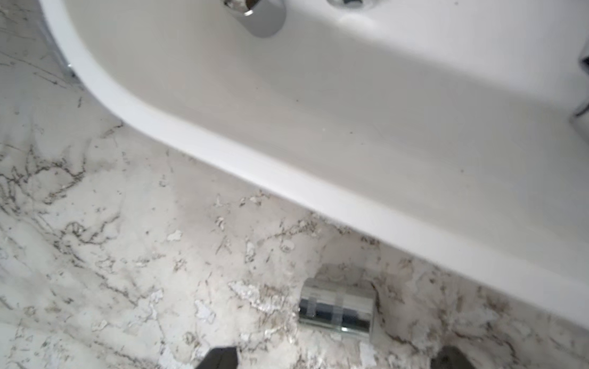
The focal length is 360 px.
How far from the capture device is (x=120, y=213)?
0.156 m

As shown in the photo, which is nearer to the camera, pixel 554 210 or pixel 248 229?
pixel 554 210

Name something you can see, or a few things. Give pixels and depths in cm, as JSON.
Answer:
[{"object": "storage box", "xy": [197, 152], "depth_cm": 7.1}, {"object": "short chrome socket", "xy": [335, 307], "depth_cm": 11.7}]

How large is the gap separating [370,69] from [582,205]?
0.256 feet

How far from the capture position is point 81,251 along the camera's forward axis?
0.533 ft

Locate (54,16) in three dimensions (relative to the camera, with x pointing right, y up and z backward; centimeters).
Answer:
(-5.0, 3.3, -7.8)

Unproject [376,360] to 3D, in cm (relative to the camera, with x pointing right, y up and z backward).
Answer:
(3.0, -5.8, -12.9)

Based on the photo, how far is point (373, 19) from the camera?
121 mm

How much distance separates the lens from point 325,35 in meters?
0.126

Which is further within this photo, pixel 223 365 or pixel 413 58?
pixel 413 58

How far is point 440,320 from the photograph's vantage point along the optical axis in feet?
0.401

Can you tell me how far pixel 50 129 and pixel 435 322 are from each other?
17.3 centimetres

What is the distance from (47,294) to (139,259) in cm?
4.9

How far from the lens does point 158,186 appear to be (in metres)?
0.150

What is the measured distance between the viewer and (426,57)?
11.7 cm

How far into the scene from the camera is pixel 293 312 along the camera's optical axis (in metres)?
0.137

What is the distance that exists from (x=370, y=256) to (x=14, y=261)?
0.521 ft

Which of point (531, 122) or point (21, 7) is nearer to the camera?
point (531, 122)
